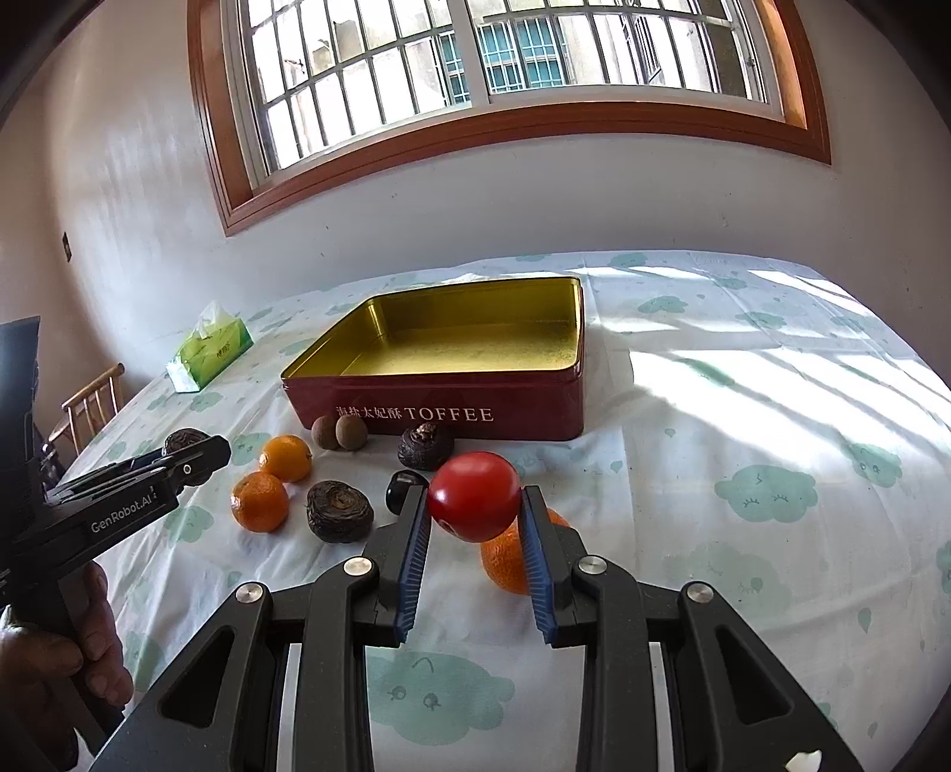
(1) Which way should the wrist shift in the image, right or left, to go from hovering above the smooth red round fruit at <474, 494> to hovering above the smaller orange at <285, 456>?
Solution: Left.
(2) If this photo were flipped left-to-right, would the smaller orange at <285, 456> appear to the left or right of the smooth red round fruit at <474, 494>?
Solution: Right.
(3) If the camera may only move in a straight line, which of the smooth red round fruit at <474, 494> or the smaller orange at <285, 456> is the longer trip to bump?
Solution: The smaller orange.
